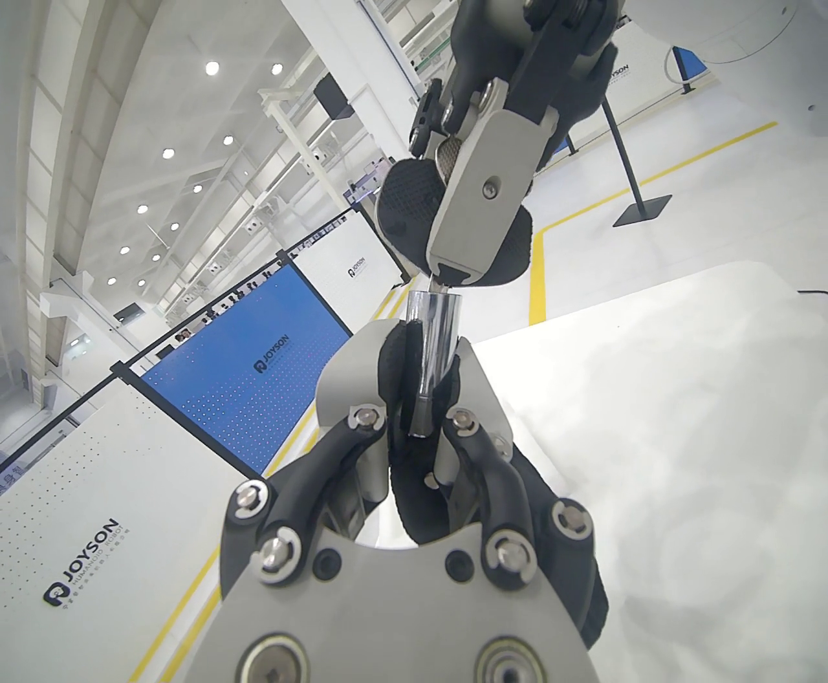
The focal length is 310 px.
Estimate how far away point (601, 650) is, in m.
0.24
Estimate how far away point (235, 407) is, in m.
2.06
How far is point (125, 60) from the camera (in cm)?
289.2
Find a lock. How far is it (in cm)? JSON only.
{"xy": [431, 350], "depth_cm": 10.0}
